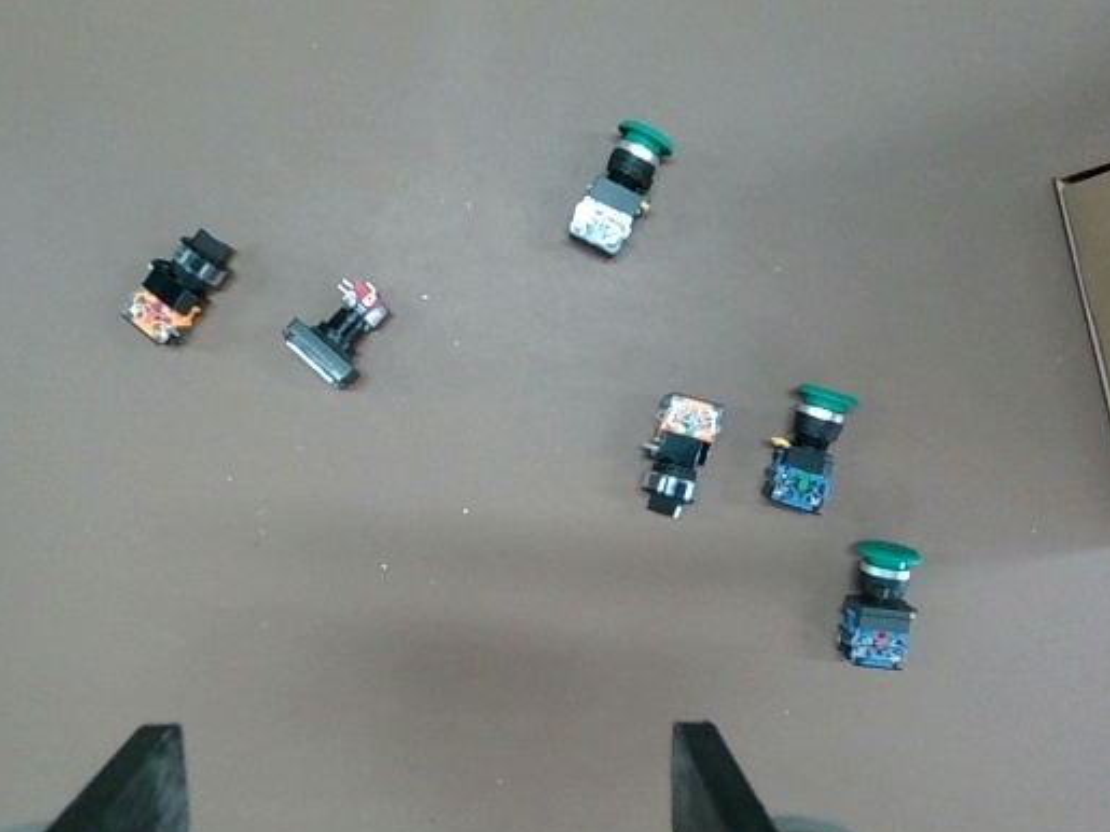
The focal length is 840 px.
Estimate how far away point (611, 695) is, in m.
0.566
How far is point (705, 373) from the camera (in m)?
0.545
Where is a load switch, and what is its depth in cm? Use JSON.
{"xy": [173, 296], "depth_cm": 53.2}
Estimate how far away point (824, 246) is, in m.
0.534
